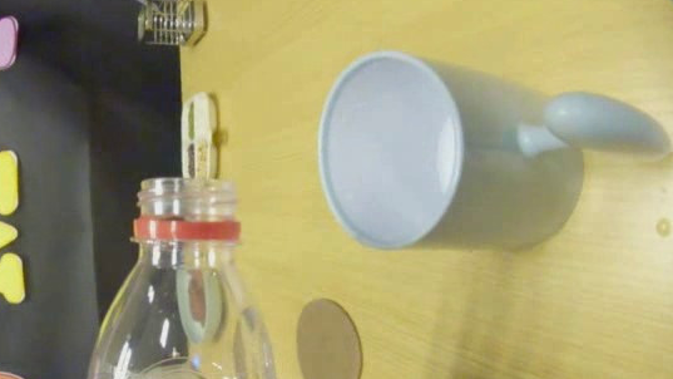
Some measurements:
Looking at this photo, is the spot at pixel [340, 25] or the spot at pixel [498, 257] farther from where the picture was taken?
spot at pixel [340, 25]
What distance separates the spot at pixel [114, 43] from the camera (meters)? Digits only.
0.77
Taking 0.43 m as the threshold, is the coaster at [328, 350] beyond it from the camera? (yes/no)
No
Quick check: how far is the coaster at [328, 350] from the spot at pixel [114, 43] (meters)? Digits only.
0.84
